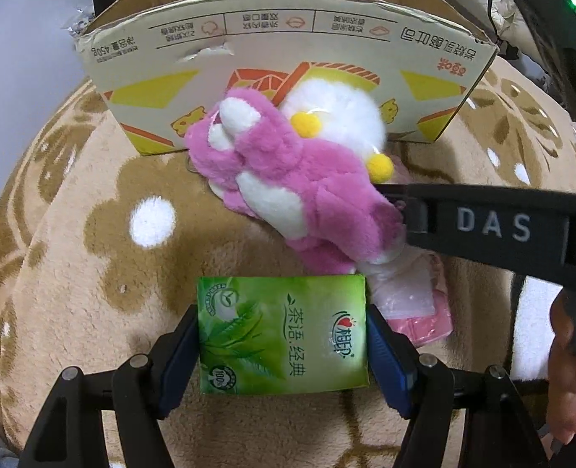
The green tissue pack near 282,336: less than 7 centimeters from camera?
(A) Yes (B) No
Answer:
(B)
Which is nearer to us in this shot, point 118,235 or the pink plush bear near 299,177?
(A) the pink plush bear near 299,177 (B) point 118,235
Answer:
(A)
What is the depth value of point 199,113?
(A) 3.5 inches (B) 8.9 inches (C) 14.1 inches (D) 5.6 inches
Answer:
(D)
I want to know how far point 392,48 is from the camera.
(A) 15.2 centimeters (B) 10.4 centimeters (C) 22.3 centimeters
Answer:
(B)
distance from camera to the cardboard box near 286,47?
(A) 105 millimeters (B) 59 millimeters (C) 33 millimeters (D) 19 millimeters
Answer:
(A)
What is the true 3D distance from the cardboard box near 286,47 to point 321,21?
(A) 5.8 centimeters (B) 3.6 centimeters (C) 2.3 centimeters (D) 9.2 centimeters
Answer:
(C)
